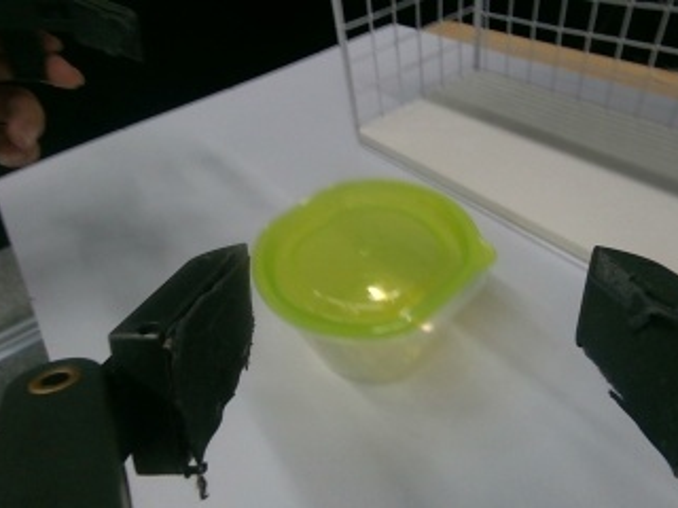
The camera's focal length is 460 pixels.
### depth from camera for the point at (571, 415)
approximately 20.2 centimeters

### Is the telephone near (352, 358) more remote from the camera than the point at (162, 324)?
no telephone in view

